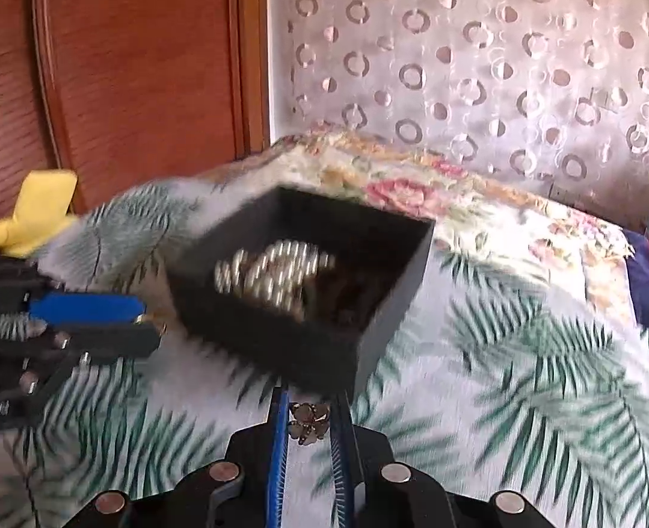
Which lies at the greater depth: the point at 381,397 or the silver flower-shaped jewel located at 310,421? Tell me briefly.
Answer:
The point at 381,397 is the more distant one.
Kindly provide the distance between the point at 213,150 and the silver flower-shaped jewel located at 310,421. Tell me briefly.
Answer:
128.8 cm or so.
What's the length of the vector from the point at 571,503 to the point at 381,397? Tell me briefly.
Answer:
Around 13.1 cm, point to point.
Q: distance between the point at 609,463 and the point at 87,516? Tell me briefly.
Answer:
Best guess: 25.2 cm.
